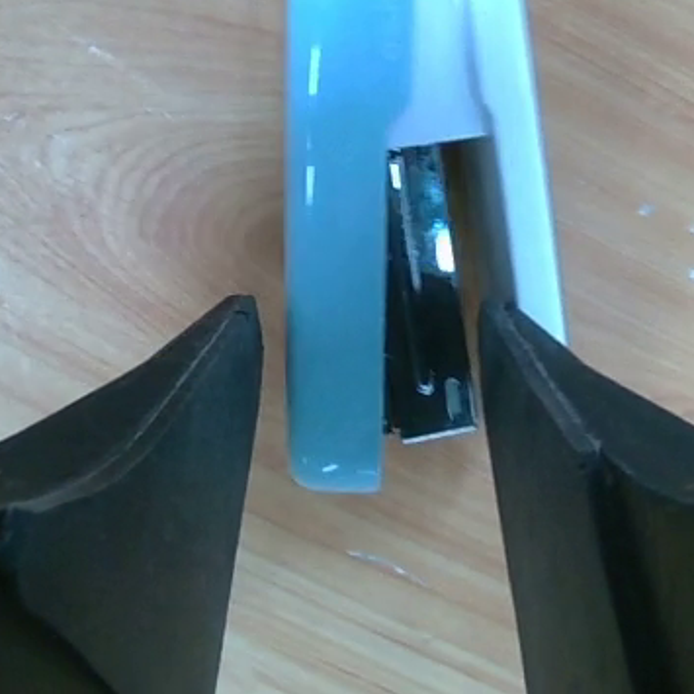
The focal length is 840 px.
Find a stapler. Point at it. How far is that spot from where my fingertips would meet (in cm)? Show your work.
Where the fingertips would meet: at (342, 325), depth: about 14.9 cm
Stapler: at (411, 63), depth: about 13.5 cm
Forward = object depth - fingertip depth = 13.5 - 14.9 = -1.4 cm
Right of the fingertips: about 1.2 cm
Down from the fingertips: about -4.4 cm
Straight-line distance = sqrt(forward^2 + right^2 + down^2) = sqrt((-1.4)^2 + 1.2^2 + (-4.4)^2) = 4.8 cm
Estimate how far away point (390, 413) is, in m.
0.16
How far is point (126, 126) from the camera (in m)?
0.16
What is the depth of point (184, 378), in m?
0.10
